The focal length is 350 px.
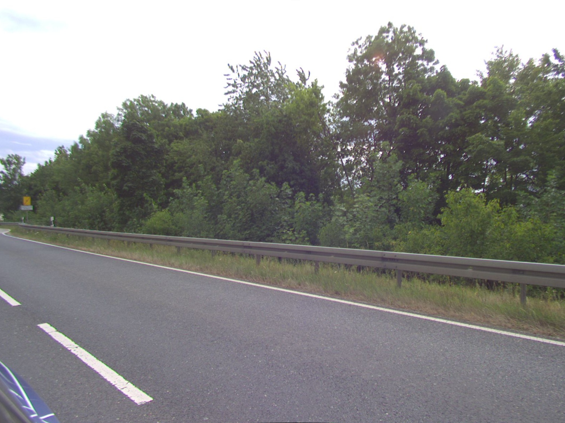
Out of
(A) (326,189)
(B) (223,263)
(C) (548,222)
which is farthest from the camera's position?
(A) (326,189)

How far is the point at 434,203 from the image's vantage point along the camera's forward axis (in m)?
9.92

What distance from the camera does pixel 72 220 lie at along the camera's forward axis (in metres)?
25.0

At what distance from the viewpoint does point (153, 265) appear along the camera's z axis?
1040 centimetres

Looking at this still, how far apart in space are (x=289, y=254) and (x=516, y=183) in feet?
34.5

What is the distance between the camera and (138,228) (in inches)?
720

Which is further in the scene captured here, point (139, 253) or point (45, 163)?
point (45, 163)

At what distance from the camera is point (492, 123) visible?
12.9 metres

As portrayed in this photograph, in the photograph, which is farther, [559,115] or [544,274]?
[559,115]

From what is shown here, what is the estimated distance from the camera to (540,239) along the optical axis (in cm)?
671

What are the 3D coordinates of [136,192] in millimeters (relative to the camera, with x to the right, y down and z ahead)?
(-7640, -987, 18888)

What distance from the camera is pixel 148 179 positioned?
62.7 feet

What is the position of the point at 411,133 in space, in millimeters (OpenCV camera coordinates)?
(5107, -3005, 13716)

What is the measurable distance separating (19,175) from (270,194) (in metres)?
62.3

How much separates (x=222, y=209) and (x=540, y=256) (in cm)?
1135

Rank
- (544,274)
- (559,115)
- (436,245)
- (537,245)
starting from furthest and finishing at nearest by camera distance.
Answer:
(559,115)
(436,245)
(537,245)
(544,274)

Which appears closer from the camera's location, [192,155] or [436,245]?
[436,245]

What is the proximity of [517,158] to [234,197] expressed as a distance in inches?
391

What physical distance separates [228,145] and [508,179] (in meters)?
16.4

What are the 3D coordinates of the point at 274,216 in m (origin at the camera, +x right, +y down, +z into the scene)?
(-0.28, 0.20, 13.49)

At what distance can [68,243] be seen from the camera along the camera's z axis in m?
17.6

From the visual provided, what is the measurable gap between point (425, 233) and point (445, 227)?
0.52 metres

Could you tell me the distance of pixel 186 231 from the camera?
14.0m
